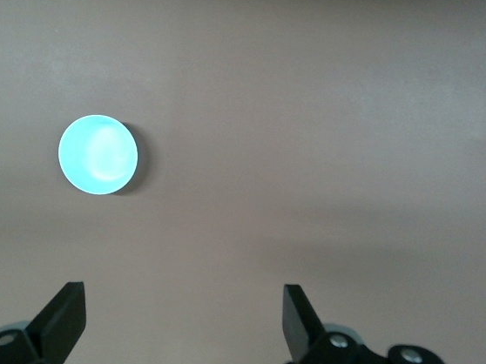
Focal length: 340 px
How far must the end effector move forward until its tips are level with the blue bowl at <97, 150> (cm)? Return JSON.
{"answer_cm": 38}
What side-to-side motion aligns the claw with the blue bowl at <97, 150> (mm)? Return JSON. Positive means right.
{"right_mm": -163}
